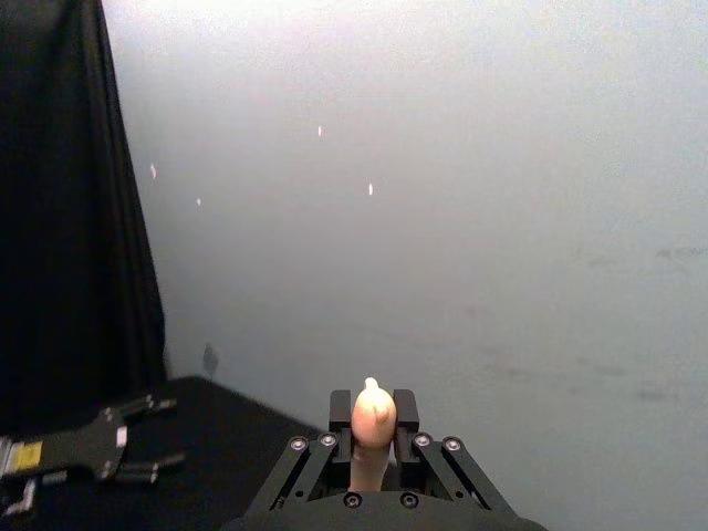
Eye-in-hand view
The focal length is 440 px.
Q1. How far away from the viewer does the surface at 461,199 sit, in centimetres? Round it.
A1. About 45 centimetres.

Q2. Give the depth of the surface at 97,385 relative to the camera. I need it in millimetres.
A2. About 992 millimetres.

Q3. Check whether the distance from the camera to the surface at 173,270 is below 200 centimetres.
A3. Yes.

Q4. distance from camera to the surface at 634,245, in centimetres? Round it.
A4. About 35 centimetres.

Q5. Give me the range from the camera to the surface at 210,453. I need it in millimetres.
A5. About 633 millimetres.

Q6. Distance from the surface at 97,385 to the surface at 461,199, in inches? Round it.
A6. About 37 inches.

